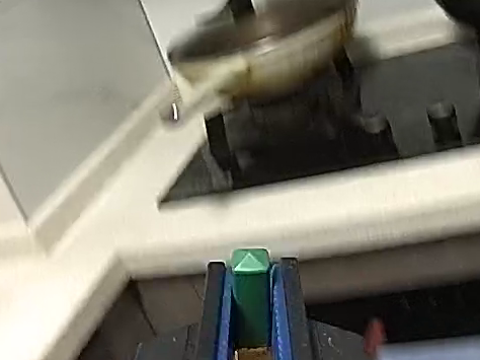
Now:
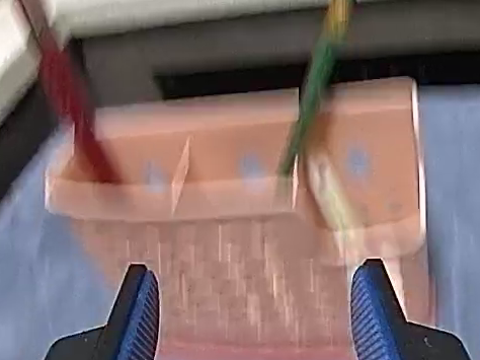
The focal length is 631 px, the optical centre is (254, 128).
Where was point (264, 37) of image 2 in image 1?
[310, 277]
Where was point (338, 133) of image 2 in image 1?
out of view
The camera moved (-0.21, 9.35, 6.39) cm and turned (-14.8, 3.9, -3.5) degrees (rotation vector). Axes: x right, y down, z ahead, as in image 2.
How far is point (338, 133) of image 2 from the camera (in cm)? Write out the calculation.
In image 1: out of view, so can't triangulate
Estimated depth ≈ 31.8 cm
